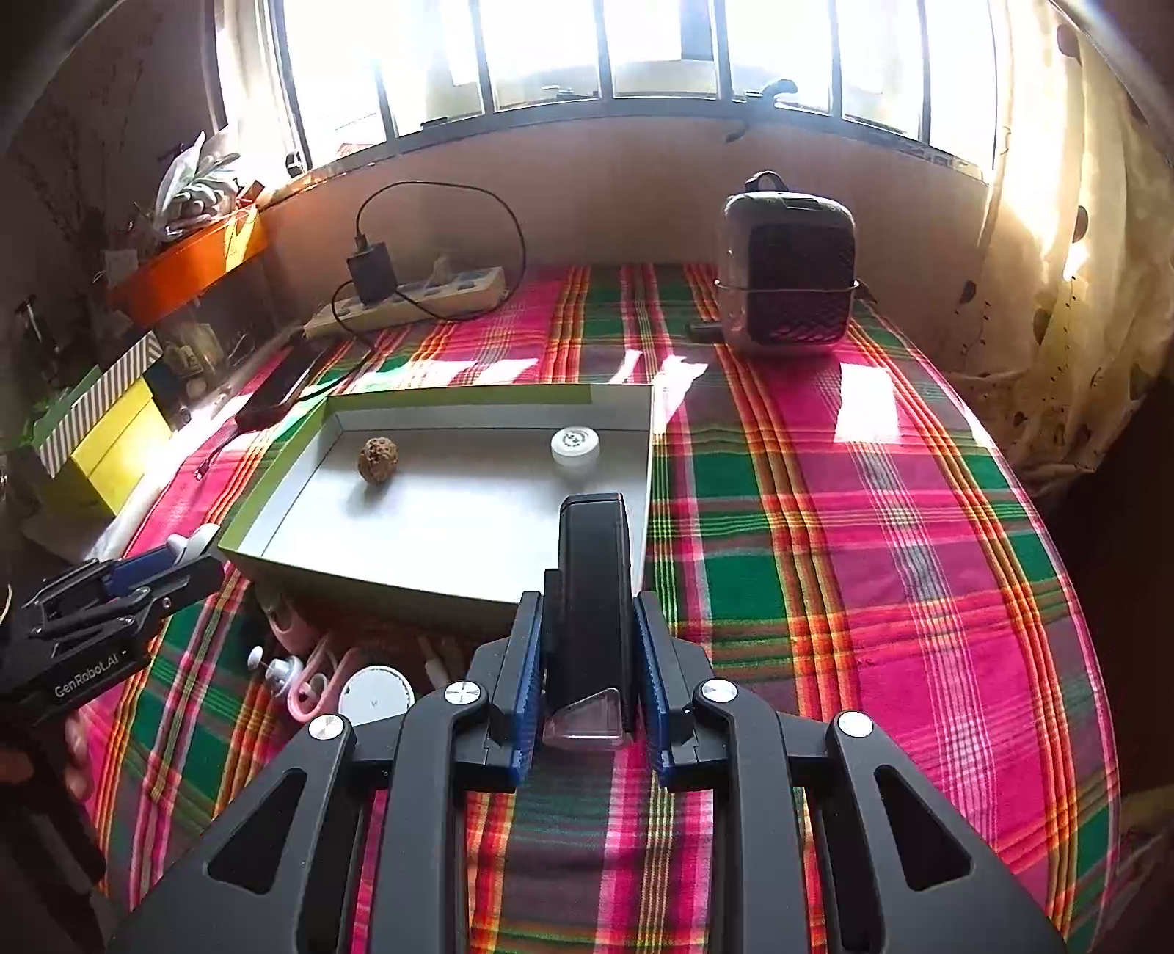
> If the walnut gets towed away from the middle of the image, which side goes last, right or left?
right
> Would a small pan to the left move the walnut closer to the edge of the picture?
no
